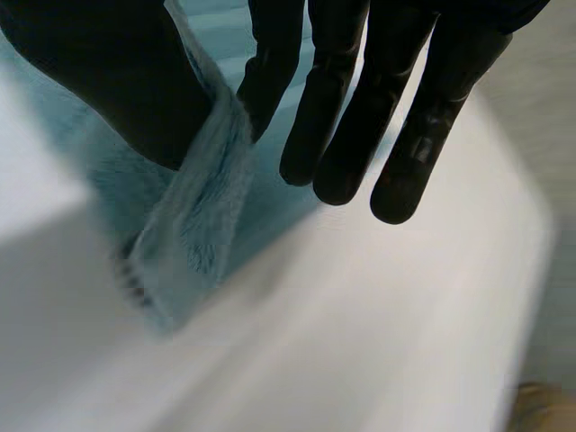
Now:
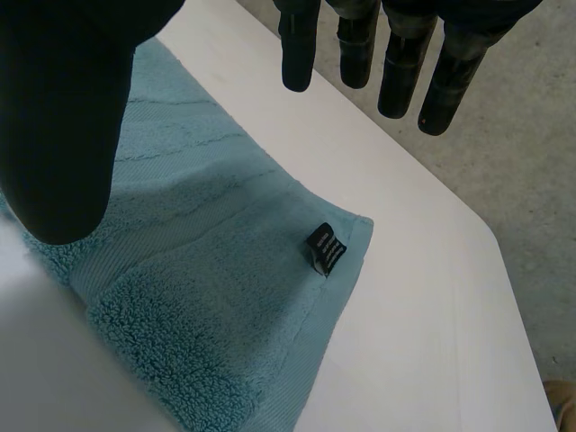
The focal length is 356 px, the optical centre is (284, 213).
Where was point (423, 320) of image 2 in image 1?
[402, 289]
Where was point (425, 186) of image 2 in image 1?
[489, 157]
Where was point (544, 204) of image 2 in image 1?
out of view
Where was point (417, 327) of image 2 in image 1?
[392, 293]
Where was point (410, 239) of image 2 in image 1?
[434, 210]
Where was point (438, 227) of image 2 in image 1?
[479, 204]
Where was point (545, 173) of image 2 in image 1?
out of view
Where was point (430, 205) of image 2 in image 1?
[483, 179]
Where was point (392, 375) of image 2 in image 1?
[341, 325]
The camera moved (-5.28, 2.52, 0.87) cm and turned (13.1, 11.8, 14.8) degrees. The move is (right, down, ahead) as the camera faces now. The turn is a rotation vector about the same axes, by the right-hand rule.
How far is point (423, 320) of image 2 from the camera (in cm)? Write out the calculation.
In image 1: (402, 289)
Lens distortion: small
Corrected for the turn = (402, 289) rotated by (-13.1, -11.8, -14.8) degrees = (356, 348)
Disparity in x = 356 - 423 = -67 px
Pixels from centre = 356 - 284 = 72 px
Depth = (focal length · move right - pixels from centre · move ahead) / disparity = (356 · (-5.28) - 72 · 0.87) / (-67) = (-1879.68 - 62.64) / (-67) = -1942.32 / (-67) = 29.0 cm
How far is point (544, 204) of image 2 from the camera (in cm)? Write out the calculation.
In image 1: out of view, so can't triangulate
Depth ≈ 62.0 cm
